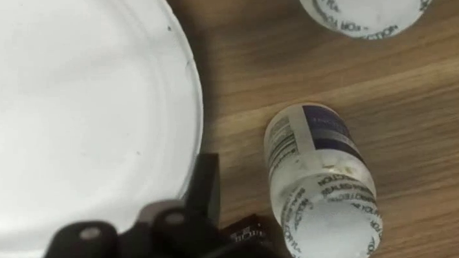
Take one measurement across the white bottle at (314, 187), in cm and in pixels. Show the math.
Real size ~ 4.4 cm
Edges: (271, 200), (369, 172)
Size in the image = sqrt((369 - 271)**2 + (200 - 172)**2) = 102 px
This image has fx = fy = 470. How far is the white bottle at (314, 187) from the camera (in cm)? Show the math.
Distance from the camera = focal length * real size / size in the image = 470 * 4.4 / 102 = 20.3 cm
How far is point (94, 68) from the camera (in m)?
0.241
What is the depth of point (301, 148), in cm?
21.4
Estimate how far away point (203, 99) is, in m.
0.253
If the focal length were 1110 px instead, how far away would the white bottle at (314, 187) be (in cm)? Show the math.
Distance from the camera = focal length * real size / size in the image = 1110 * 4.4 / 102 = 47.9 cm
